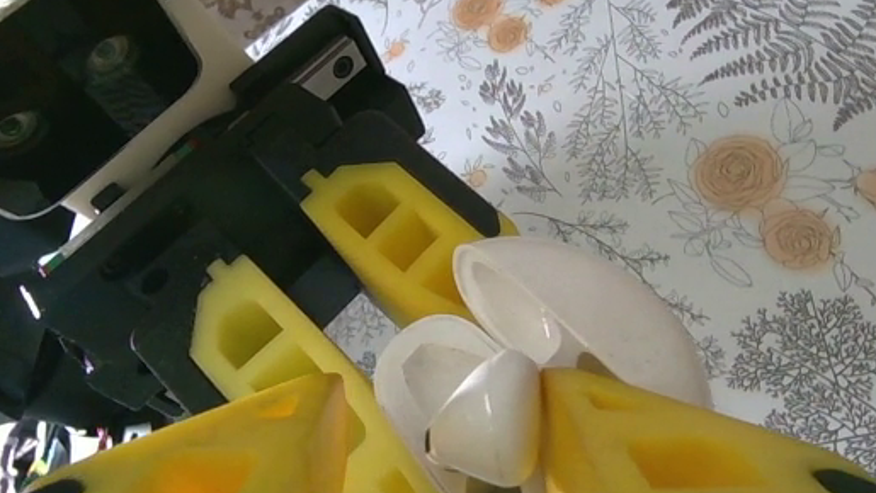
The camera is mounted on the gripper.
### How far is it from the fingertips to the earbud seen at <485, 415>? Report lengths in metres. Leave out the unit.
0.012

